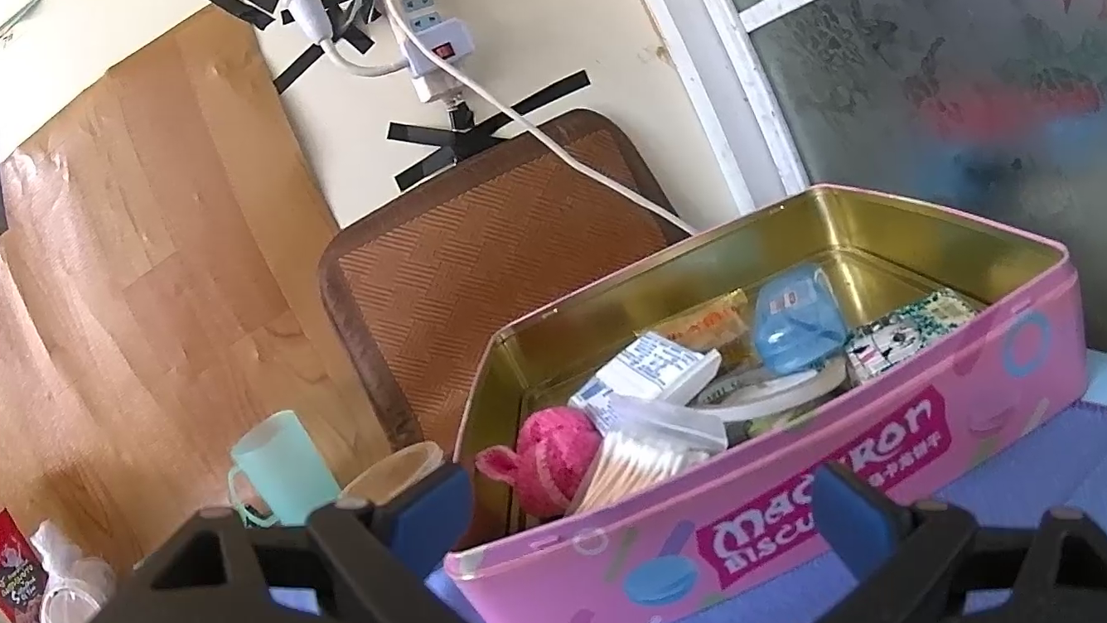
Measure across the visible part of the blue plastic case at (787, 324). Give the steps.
Real size ≈ 5.0 cm
Edges: (752, 340), (838, 303)
Size in pixels = √((838 − 752)² + (340 − 303)²) = 94 px
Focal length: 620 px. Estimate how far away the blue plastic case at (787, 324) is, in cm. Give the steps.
Depth = focal length × real size / size in pixels = 620 × 5.0 / 94 = 33.0 cm
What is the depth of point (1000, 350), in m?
0.21
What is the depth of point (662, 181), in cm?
66.6
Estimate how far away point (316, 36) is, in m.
0.46
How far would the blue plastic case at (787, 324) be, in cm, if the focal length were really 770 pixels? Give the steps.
Depth = focal length × real size / size in pixels = 770 × 5.0 / 94 = 41.0 cm
